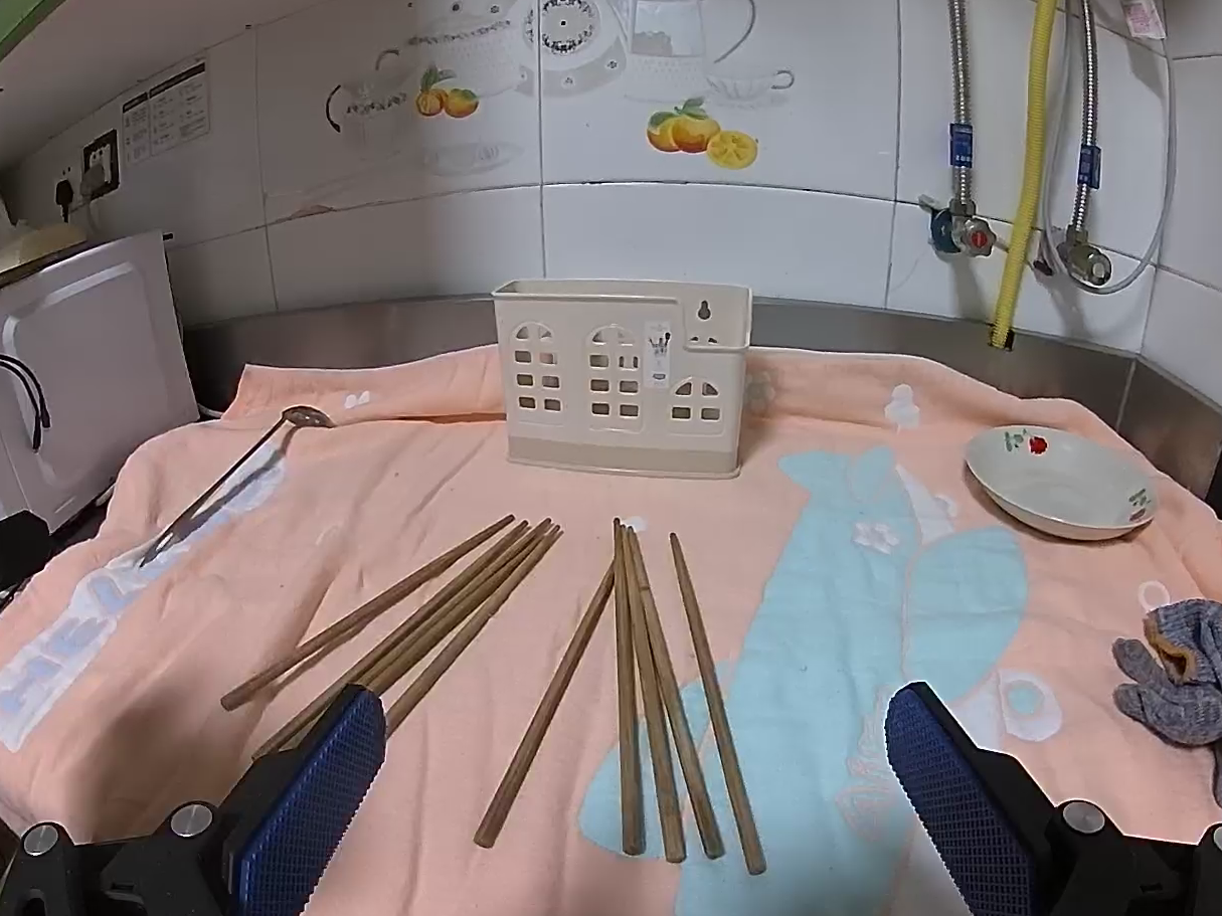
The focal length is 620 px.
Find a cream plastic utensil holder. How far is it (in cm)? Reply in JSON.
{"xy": [618, 374], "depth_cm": 45.1}
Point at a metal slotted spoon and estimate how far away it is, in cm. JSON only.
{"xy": [299, 415], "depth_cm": 53.3}
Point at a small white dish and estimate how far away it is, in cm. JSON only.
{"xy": [1059, 483], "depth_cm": 45.6}
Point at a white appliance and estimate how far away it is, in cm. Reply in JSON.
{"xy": [120, 338], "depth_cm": 45.6}
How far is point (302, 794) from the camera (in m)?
0.074
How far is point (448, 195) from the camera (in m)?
0.528
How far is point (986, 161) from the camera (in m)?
0.439
